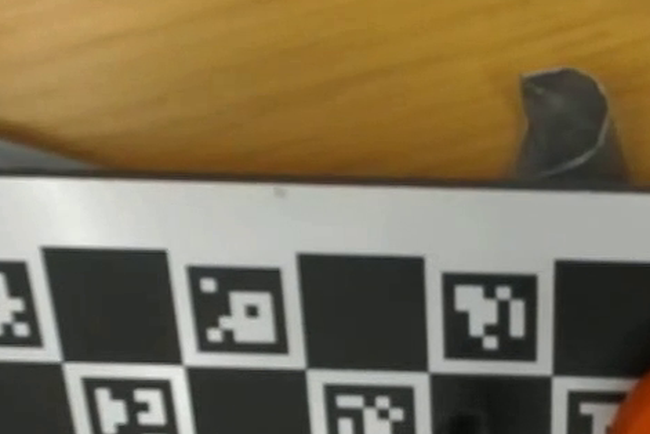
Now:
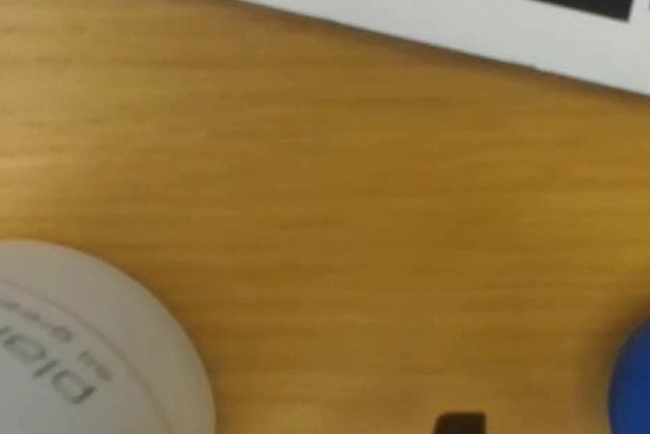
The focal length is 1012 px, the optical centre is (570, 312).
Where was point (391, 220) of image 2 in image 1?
out of view
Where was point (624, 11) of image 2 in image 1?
out of view
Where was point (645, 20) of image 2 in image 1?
out of view
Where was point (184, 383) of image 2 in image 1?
out of view
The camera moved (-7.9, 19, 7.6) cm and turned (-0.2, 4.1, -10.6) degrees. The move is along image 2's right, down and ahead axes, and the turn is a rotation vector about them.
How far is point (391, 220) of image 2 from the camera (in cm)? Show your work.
In image 1: out of view, so can't triangulate
Depth: about 16.7 cm
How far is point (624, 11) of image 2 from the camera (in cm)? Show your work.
In image 1: out of view, so can't triangulate
Depth: about 14.8 cm
